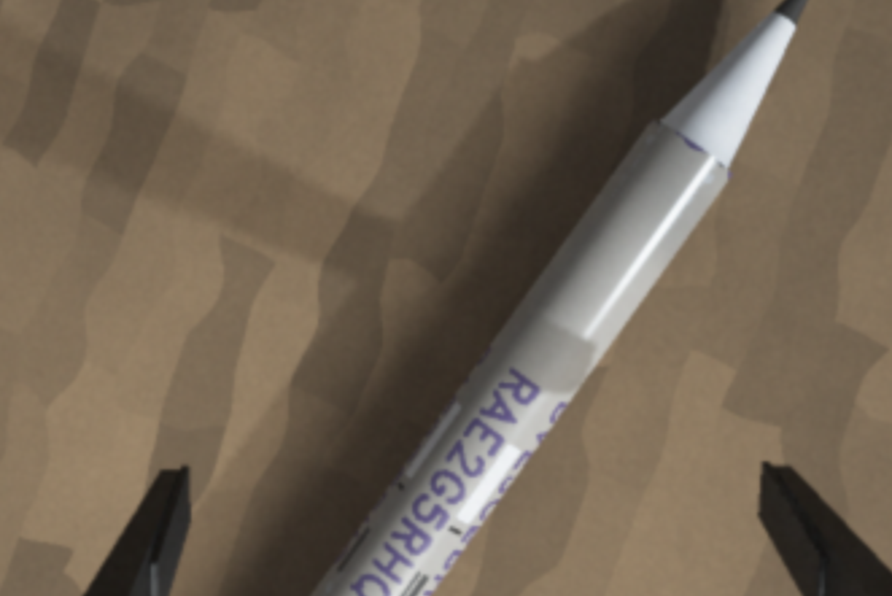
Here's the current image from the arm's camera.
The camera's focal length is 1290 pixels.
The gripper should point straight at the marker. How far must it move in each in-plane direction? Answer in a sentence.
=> The alignment correction needed for the marker in the tool frame is 0.010 m to the right and 0.009 m up.
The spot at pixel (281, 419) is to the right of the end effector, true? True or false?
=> False.
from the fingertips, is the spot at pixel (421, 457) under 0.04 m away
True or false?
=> True.
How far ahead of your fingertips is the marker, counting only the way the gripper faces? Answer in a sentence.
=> Ignoring sideways offset, the marker is ahead of the fingertips along the tool axis by 0.020 m.
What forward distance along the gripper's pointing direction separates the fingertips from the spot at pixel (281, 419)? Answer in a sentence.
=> Projected onto the approach axis, the distance from the fingertips to the spot at pixel (281, 419) comes to 0.036 m.
